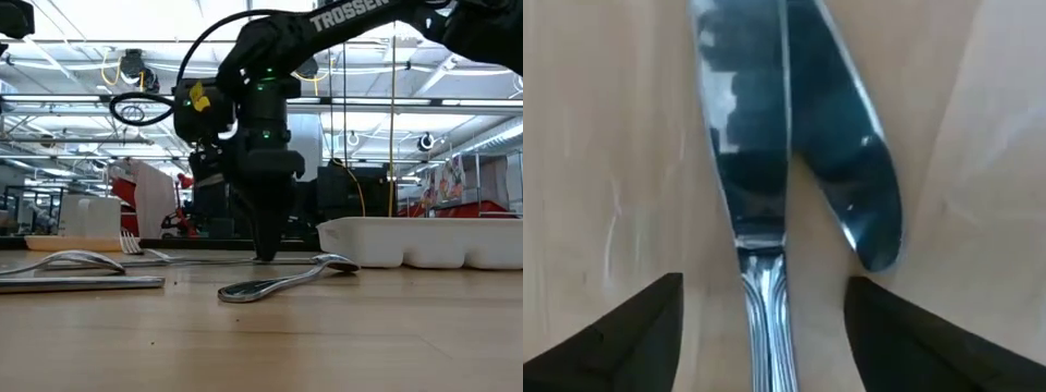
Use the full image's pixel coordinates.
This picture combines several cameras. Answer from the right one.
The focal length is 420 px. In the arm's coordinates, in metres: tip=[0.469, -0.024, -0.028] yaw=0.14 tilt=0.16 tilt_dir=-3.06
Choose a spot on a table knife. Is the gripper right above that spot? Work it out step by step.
Table knife: pixel (758, 228)
Where the gripper would land: (769, 288)
Gap right in the picture ~ -0.001 m
Gap up in the picture ~ 0.027 m
Picture right, in the arm's axes = (cos(yaw), sin(yaw)) = (cos(0.14), sin(0.14)) = (0.990, 0.140)
Picture up, in the arm's axes = (-sin(yaw), cos(yaw)) = (-0.140, 0.990)
Move = gap right * picture right + gap up * picture up = -0.001 * (0.990, 0.140) + 0.027 * (-0.140, 0.990) = (-0.005, 0.027) m
Target = tip + move = (0.469, -0.024) + (-0.005, 0.027) = (0.464, 0.003) m
Distance to move = sqrt((-0.005)**2 + 0.027**2) = 0.027 m
Lined up (within 0.02 m)? 0.027 >= 0.02, so no
